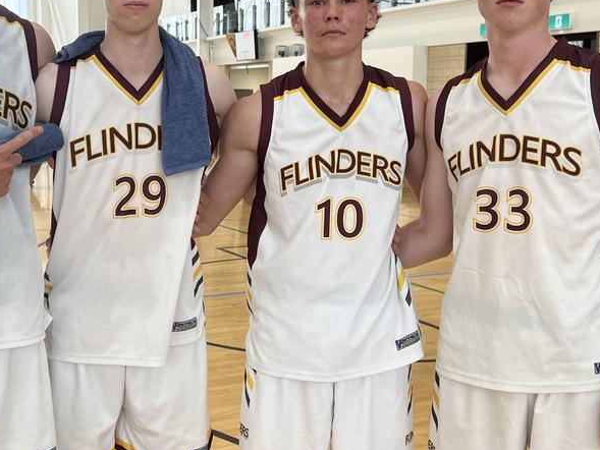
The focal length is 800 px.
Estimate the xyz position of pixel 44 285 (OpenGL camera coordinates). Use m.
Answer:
(-0.70, -0.17, -2.15)

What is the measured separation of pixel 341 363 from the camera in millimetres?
2181

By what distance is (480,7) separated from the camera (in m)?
2.16

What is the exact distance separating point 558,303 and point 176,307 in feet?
3.27

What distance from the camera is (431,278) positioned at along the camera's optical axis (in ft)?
24.9

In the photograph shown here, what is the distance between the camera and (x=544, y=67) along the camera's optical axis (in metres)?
2.02

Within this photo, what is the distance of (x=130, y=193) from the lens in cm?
217

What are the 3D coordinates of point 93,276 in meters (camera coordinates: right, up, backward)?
(-0.56, -0.14, -2.16)

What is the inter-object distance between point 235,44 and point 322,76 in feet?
65.4

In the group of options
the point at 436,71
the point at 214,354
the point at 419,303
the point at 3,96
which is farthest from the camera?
the point at 436,71

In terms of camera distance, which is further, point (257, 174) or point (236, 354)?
point (236, 354)

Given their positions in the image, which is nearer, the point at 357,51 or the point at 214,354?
the point at 357,51

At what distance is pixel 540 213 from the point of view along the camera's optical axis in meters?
1.98

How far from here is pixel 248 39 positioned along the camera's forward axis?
69.2 ft

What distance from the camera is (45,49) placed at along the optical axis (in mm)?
2197

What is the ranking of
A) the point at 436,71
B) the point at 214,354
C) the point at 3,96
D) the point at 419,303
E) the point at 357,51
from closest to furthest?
the point at 3,96 → the point at 357,51 → the point at 214,354 → the point at 419,303 → the point at 436,71

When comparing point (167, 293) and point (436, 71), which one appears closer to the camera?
point (167, 293)

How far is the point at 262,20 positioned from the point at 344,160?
19.5 meters

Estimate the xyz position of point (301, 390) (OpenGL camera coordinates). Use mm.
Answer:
(1, -453, -2218)

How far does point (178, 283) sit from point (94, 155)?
423 millimetres

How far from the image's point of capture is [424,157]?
2.39m

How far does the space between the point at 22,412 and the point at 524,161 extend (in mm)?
1385

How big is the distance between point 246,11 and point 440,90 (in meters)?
20.0
